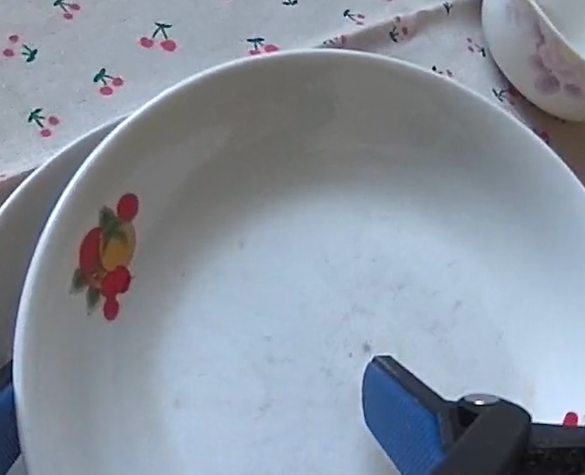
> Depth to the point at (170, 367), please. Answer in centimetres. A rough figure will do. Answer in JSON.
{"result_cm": 16}
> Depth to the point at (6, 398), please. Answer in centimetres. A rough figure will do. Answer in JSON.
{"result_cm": 12}
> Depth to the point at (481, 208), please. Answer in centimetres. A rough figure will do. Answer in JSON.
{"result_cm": 19}
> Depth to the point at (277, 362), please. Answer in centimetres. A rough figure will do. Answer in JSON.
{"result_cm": 17}
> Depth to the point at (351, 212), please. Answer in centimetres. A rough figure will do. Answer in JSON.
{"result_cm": 19}
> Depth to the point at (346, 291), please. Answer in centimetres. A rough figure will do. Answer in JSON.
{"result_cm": 18}
